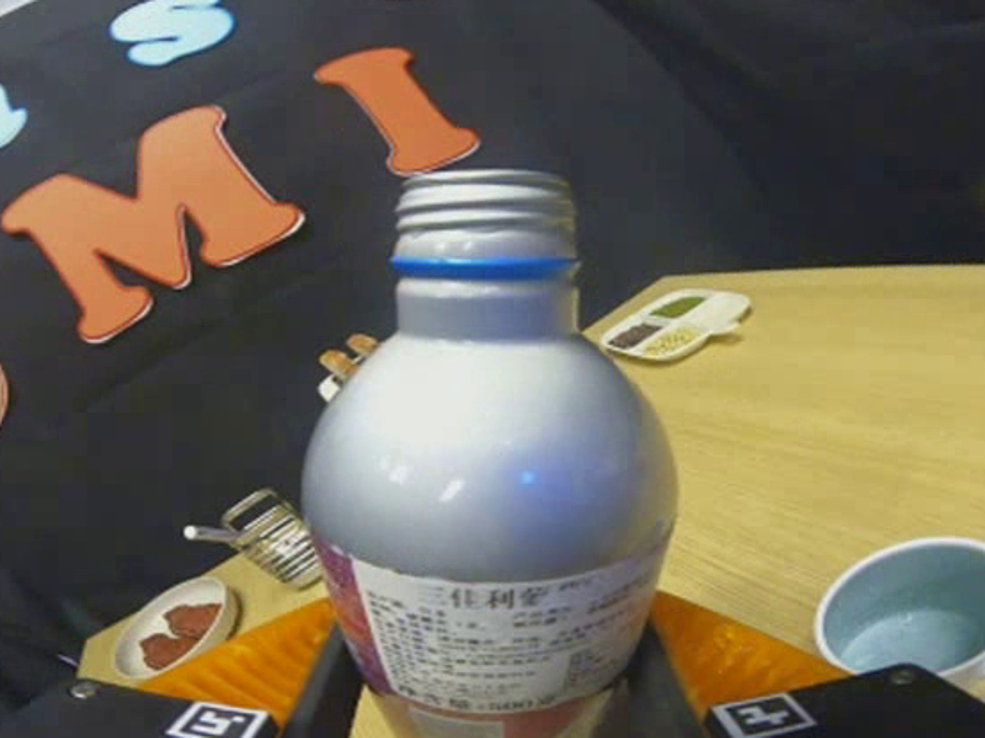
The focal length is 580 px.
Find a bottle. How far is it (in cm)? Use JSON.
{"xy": [493, 473], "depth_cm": 7.8}
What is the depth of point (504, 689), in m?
0.09
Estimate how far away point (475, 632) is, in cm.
8.2
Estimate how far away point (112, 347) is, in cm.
58.1
